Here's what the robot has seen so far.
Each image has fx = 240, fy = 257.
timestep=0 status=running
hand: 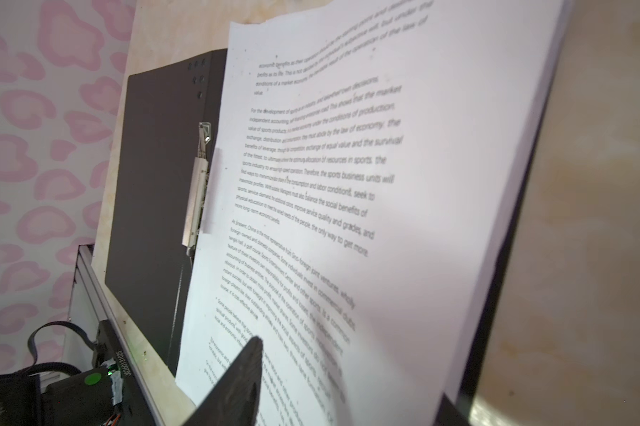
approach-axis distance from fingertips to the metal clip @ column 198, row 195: 12 centimeters
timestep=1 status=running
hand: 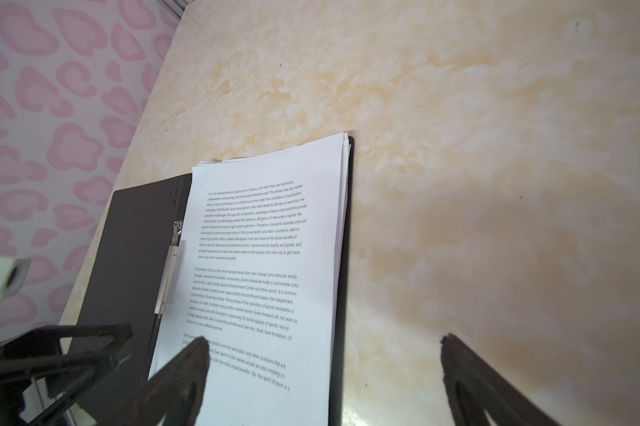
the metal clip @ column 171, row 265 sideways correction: left 18 centimeters
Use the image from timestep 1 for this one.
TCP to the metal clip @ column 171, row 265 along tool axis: 17 centimeters
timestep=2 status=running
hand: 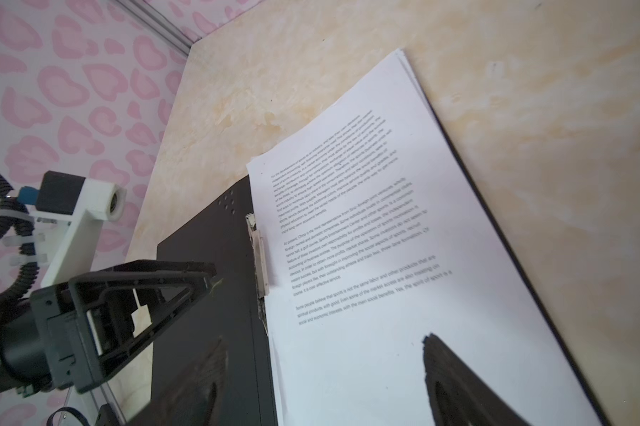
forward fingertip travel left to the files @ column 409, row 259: 9 centimeters
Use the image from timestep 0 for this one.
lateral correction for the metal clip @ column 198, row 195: left 10 centimeters
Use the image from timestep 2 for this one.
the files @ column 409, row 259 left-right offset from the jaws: right 7 centimeters
